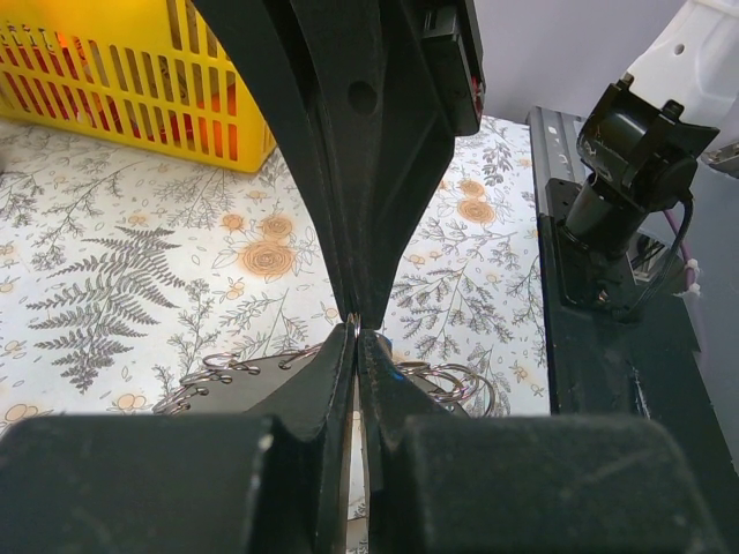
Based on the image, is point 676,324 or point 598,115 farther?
point 676,324

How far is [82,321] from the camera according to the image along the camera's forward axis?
12.32 inches

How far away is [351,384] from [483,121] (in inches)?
23.06

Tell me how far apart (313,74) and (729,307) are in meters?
0.463

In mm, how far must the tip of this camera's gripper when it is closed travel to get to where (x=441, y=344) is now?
203

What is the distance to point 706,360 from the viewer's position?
36.5 centimetres

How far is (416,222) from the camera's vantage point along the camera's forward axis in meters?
0.174

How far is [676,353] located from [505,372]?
15.5 centimetres

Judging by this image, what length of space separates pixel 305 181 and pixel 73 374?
236 mm

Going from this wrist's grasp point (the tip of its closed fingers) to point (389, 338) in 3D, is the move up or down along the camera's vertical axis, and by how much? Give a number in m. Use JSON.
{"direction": "down", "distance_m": 0.025}

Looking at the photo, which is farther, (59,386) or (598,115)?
(598,115)

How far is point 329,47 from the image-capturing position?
0.371 ft

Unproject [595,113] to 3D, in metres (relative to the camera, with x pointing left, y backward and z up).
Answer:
(-0.191, -0.366, 0.137)

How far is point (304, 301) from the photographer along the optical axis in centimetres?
35.1

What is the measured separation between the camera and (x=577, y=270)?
0.410 metres

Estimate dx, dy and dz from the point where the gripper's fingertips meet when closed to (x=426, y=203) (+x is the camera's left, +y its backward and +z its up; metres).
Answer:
(-0.027, -0.026, 0.048)

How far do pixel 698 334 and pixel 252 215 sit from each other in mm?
404

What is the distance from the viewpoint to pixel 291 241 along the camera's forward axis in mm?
397

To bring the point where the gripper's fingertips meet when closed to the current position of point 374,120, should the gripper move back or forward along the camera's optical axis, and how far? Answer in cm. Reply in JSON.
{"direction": "back", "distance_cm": 2.5}

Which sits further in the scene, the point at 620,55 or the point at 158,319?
the point at 620,55

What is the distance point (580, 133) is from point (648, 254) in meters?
0.157

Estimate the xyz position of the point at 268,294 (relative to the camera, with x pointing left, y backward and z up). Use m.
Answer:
(0.071, -0.351, -0.011)

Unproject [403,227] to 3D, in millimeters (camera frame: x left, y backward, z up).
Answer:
(-16, -169, 20)

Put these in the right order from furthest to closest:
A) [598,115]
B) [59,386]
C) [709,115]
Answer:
[598,115] > [709,115] > [59,386]

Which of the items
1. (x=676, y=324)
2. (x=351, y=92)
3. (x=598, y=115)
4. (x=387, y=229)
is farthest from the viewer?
(x=676, y=324)

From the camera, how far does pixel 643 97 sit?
13.18 inches

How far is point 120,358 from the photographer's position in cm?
29.8
